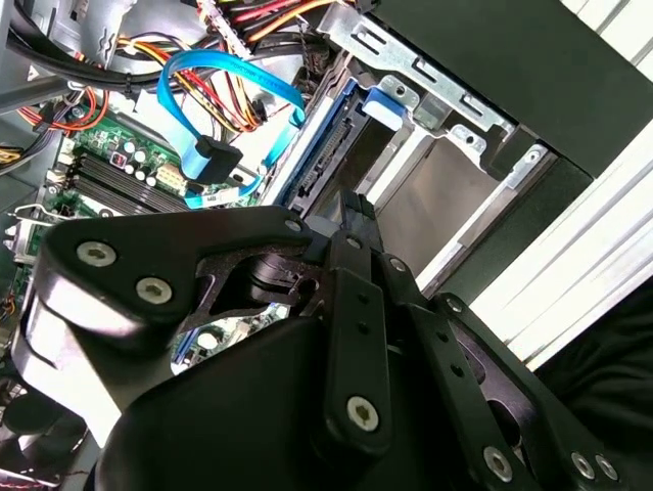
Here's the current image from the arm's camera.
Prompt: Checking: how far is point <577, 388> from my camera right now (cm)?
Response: 43.6 centimeters or so.

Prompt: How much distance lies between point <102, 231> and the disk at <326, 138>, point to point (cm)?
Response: It's about 11.6 centimeters.

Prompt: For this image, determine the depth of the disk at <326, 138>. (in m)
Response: Estimated at 0.176 meters.

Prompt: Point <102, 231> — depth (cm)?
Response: It's about 7.7 centimeters away.

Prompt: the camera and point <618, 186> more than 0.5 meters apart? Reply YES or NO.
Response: NO

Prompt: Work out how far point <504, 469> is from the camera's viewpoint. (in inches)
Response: It's 2.6 inches away.

